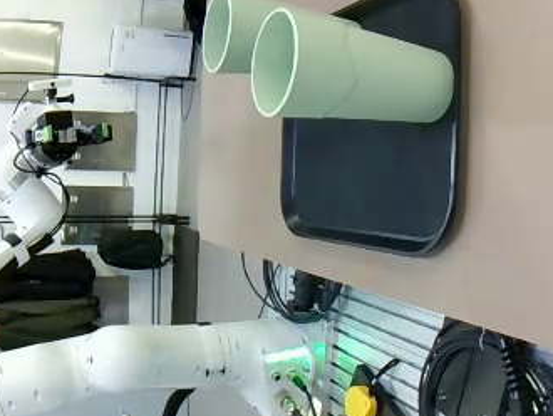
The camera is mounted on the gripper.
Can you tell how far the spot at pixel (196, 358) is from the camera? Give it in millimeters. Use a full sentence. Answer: The estimated depth of the spot at pixel (196, 358) from the camera is 935 mm.
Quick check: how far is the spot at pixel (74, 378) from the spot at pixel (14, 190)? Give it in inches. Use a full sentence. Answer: The spot at pixel (74, 378) and the spot at pixel (14, 190) sit about 15.4 in from each other.
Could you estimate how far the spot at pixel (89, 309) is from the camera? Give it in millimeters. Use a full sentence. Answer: In this image, the depth of the spot at pixel (89, 309) is roughly 3857 mm.
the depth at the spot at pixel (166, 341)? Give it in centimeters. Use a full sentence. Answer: The spot at pixel (166, 341) lies at roughly 91.9 cm from the camera.
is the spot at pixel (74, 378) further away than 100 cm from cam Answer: no
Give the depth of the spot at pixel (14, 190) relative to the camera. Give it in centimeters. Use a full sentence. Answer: The range from the camera to the spot at pixel (14, 190) is 104.7 cm.
